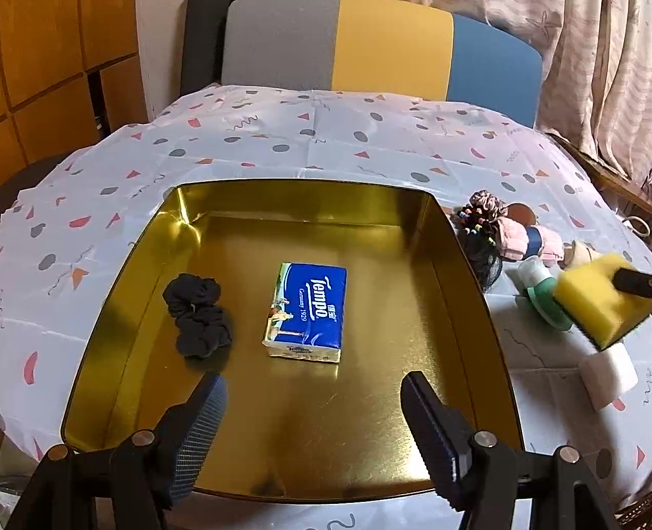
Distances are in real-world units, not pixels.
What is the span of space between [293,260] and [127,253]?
184mm

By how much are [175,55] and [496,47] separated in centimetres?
128.2

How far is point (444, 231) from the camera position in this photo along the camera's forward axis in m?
0.282

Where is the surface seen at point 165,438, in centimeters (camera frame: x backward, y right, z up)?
(-6.6, -4.3, -4.5)

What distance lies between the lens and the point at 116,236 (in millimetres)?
311

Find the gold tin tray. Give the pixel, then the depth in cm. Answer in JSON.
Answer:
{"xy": [464, 291], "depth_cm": 24.4}

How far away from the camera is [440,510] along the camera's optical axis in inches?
6.01

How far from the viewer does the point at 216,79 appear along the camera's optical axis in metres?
0.959

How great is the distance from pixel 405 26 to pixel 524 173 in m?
0.633

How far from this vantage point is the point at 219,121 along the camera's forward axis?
560mm

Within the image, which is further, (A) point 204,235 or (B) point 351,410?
(A) point 204,235

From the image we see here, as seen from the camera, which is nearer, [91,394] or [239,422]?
[91,394]

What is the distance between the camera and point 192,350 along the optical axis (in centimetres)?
20.9

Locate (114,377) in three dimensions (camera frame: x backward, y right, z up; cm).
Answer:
(-17.5, -14.9, -7.7)

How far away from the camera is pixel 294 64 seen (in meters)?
0.876

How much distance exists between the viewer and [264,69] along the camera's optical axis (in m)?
0.890

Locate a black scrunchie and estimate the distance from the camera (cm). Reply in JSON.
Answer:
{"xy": [197, 314], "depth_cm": 22.0}

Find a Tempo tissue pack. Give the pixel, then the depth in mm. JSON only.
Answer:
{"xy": [305, 312], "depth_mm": 218}

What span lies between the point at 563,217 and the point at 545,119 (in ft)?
3.064

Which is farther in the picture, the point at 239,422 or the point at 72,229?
the point at 72,229
